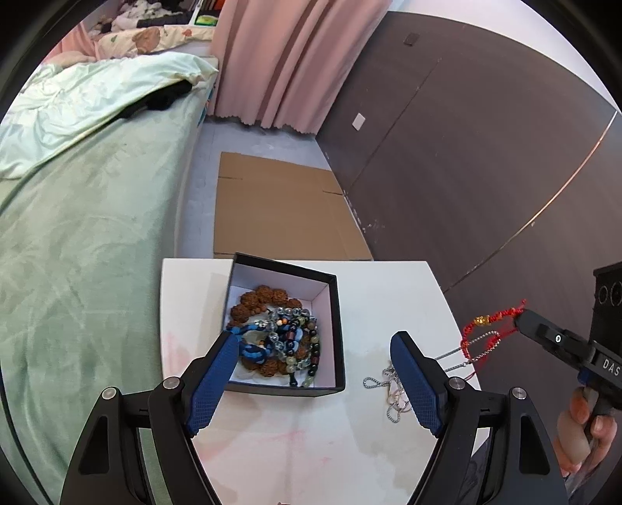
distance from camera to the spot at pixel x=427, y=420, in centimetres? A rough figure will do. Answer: Looks like 7 centimetres.
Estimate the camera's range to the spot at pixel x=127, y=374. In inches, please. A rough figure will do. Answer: The camera is 6 inches from the spot at pixel x=127, y=374.
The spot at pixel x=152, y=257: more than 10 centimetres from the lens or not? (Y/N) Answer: Y
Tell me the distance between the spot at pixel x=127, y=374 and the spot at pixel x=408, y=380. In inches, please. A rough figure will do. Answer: Approximately 9 inches.
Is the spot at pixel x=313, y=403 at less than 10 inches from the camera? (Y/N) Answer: Y
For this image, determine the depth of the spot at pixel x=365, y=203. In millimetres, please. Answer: It's roughly 1127 millimetres from the lens.
